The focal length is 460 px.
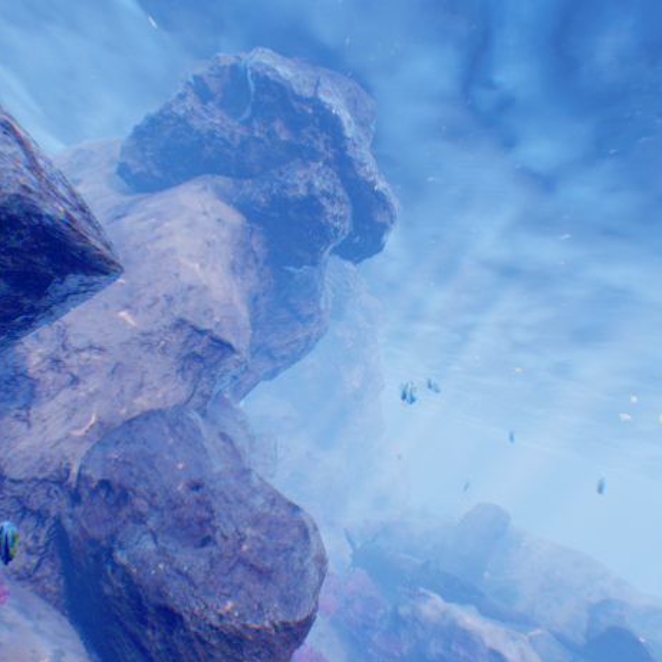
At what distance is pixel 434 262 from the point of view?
20.0 m

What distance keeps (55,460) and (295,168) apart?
24.9ft

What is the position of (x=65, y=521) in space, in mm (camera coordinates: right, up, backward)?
(-3460, -2513, -6147)

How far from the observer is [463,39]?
9.94 m

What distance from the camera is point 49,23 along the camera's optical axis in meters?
15.0

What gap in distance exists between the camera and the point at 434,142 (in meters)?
13.2

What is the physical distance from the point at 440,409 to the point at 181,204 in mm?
50968

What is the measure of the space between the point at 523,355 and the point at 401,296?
8.49m

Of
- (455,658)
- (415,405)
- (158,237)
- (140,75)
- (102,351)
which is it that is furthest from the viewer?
(415,405)

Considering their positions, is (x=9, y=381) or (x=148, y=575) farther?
(x=9, y=381)

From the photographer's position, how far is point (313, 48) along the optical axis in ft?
38.6

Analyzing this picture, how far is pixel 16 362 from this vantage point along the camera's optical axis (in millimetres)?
7235

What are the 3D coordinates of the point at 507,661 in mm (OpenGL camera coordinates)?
(4682, -8718, -11614)

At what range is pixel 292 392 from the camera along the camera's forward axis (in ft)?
90.3

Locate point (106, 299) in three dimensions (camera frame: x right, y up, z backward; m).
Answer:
(-3.88, 0.54, -8.28)

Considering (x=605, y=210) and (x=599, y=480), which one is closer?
(x=599, y=480)

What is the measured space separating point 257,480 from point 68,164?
11.9m

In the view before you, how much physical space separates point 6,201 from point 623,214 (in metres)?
14.5

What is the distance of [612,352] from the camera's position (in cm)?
2184

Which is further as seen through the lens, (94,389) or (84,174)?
(84,174)

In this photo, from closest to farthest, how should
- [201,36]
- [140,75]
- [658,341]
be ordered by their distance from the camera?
[201,36], [140,75], [658,341]

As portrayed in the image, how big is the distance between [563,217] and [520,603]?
1233cm

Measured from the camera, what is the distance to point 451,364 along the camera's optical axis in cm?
3460
